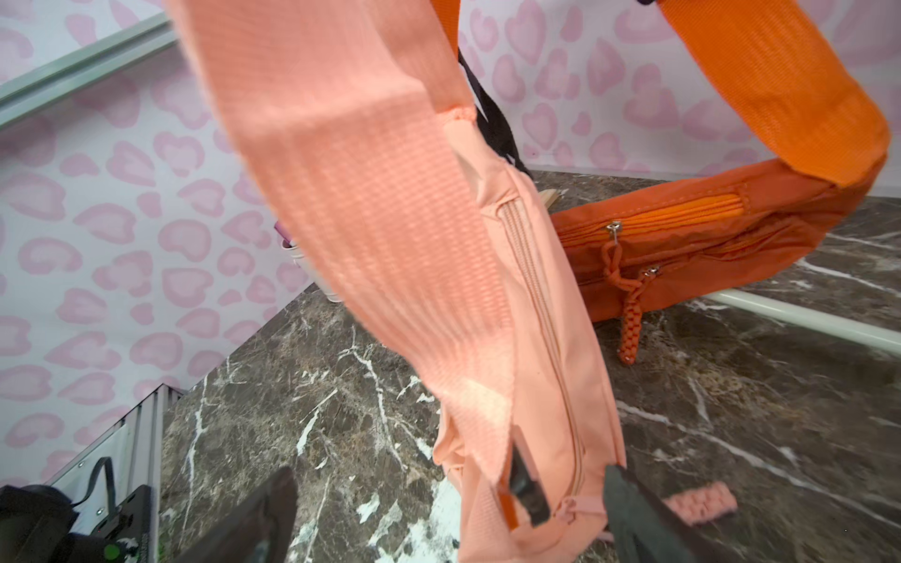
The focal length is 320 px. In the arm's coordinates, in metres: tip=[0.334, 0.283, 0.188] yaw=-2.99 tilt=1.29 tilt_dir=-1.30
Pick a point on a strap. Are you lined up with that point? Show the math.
Strap: at (765, 57)
Where the gripper would land, going straight down: (561, 559)
Offset right in the picture ≈ 0.168 m
Offset up in the picture ≈ 0.156 m
Picture right, in the arm's axes = (cos(yaw), sin(yaw)) = (cos(-2.99), sin(-2.99)) = (-0.989, -0.151)
Picture up, in the arm's axes = (-sin(yaw), cos(yaw)) = (0.151, -0.989)
Move = offset right × picture right + offset up × picture up = 0.168 × (-0.989, -0.151) + 0.156 × (0.151, -0.989) = (-0.143, -0.180) m
Target = tip + move = (0.334, 0.283) + (-0.143, -0.180) = (0.191, 0.103) m
Length of the move = √((-0.143)² + (-0.180)²) = 0.230 m
Lined up (within 0.02 m)? 0.230 ≥ 0.02, so no
